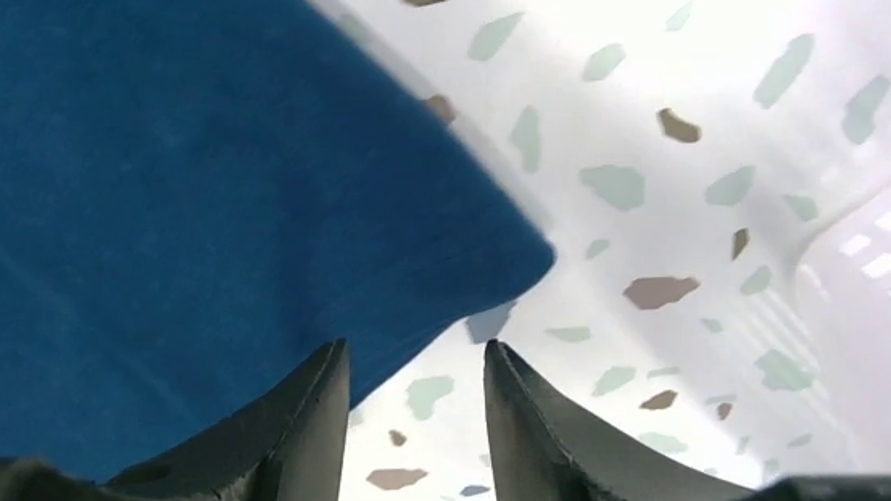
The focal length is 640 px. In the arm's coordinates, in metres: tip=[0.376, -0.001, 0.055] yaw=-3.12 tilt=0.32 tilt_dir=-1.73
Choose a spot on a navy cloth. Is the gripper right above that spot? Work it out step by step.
Navy cloth: at (161, 187)
Spot straight below the gripper: (407, 262)
Error right in the picture ≈ -0.064 m
Error up in the picture ≈ 0.025 m
Picture right, in the arm's axes = (cos(yaw), sin(yaw)) = (cos(-3.12), sin(-3.12)) = (-1.000, -0.022)
Picture up, in the arm's axes = (-sin(yaw), cos(yaw)) = (0.022, -1.000)
Move = error right · picture right + error up · picture up = -0.064 · (-1.000, -0.022) + 0.025 · (0.022, -1.000) = (0.065, -0.024) m
New position = tip + move = (0.376, -0.001) + (0.065, -0.024) = (0.441, -0.025) m
Length of the move = √(0.065² + (-0.024)²) = 0.069 m
Lined up (within 0.02 m)? 0.069 ≥ 0.02, so no
